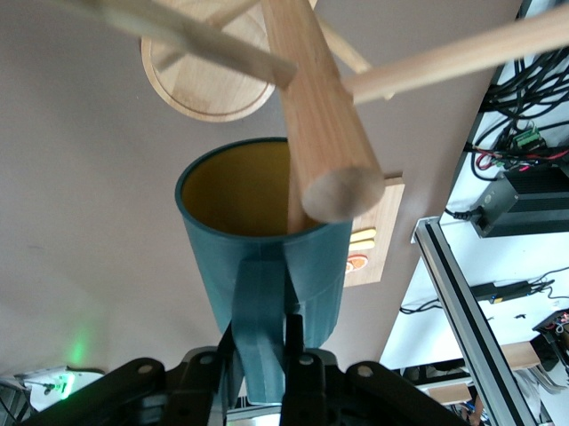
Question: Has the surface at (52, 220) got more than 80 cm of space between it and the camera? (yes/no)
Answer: No.

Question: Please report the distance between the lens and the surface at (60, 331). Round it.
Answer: 81 cm.

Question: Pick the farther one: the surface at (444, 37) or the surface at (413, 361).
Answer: The surface at (413, 361).

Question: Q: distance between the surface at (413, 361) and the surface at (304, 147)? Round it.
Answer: 169 cm.

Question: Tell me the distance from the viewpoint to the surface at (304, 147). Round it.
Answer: 10 cm.

